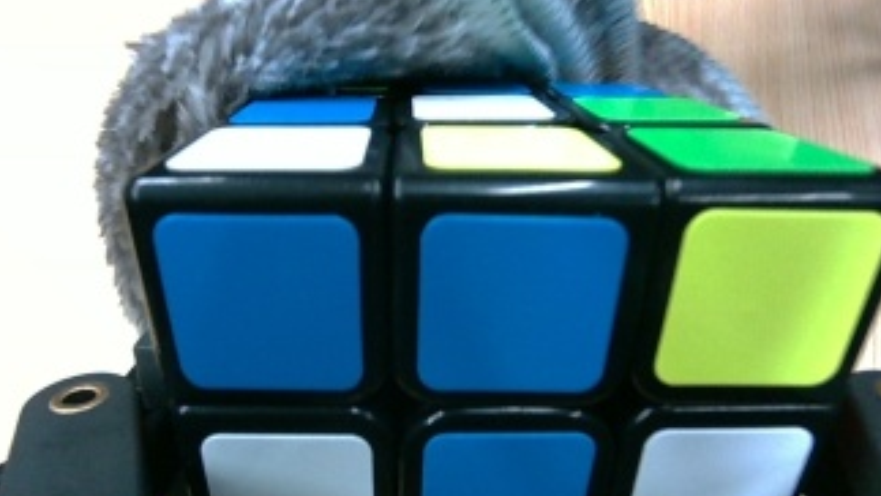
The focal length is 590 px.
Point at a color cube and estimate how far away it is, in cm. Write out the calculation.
Pixel: (514, 292)
Endpoints: (156, 354), (855, 354)
Size in the image = 855 − 156 = 699 px
Physical size ≈ 7.1 cm
Depth = focal length × physical size ÷ size in the image = 590 × 7.1 ÷ 699 = 6.0 cm
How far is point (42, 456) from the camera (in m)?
0.062
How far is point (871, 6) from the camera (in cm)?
26.4
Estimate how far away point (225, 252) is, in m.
0.056
